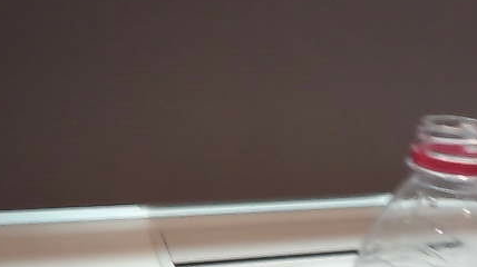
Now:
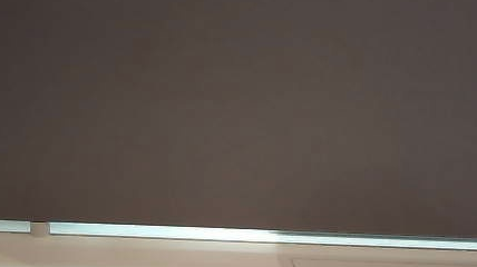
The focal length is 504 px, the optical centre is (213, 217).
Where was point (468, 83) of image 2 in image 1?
[312, 53]
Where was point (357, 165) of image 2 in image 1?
[218, 136]
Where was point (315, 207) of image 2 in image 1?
[183, 180]
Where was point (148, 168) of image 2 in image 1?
[2, 152]
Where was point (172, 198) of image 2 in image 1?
[32, 182]
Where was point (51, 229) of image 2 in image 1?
out of view
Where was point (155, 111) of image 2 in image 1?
[1, 90]
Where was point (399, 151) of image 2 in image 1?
[256, 121]
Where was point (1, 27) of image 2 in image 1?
out of view
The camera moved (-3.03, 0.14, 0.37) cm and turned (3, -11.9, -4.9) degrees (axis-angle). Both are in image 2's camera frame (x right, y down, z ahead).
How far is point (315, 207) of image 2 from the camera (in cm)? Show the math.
Same point in image 1: (183, 180)
Lens distortion: small
With the camera's turn undone = (183, 180) rotated by (-3, 11.9, 4.9) degrees = (290, 208)
Parallax in x = 290 − 315 = -25 px
Pixels from centre = 290 − 213 = 77 px
Depth = (focal length × move right − pixels from centre × move ahead) ÷ parallax = (504 × (-3.03) − 77 × 0.37) ÷ (-25) = (-1527.12 − 28.49) ÷ (-25) = -1555.61 ÷ (-25) = 62.2 cm
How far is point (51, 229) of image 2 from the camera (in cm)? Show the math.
Same point in image 1: out of view, so can't triangulate
Depth ≈ 65.3 cm
